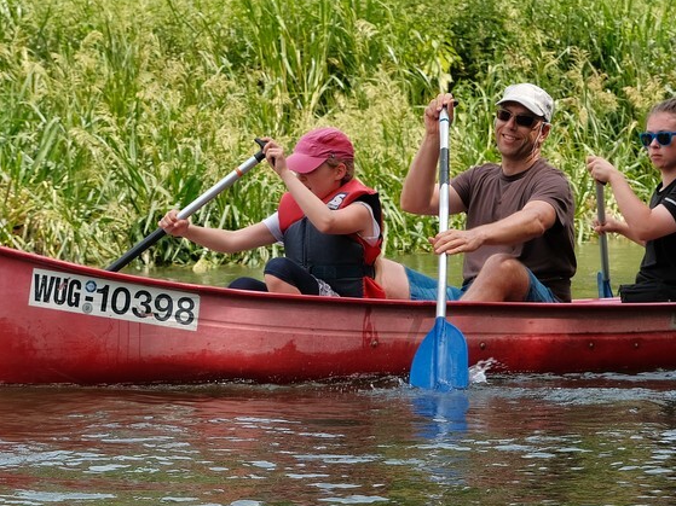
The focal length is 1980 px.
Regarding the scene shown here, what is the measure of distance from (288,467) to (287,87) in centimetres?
873

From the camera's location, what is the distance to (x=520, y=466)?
6.78 metres

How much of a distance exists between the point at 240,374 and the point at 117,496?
2.37 metres

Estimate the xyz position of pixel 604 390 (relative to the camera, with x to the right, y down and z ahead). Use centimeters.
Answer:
(116, 60, 862)

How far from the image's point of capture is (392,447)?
23.6 feet

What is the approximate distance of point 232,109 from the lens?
1401 cm

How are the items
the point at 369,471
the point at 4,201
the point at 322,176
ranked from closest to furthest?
the point at 369,471 < the point at 322,176 < the point at 4,201

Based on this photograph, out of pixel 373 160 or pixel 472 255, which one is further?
pixel 373 160

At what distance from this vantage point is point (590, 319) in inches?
349

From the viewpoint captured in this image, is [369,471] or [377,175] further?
[377,175]

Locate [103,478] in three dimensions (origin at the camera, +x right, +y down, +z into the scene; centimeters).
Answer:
(-77, 74, 659)

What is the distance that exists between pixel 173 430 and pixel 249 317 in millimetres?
1050

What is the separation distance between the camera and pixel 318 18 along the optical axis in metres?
15.6

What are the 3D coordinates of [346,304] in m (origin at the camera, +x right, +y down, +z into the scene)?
(0.04, 0.22, 8.52)

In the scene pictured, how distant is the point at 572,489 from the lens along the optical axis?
6343 mm

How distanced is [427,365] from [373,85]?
670 centimetres

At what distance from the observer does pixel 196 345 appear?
857 centimetres

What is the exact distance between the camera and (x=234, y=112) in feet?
45.8

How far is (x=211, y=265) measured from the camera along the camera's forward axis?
1349 cm

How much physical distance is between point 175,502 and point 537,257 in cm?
338

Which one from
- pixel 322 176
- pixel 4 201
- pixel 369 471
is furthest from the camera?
pixel 4 201

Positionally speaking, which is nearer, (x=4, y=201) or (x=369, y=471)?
(x=369, y=471)

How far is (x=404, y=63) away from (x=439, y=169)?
6419mm
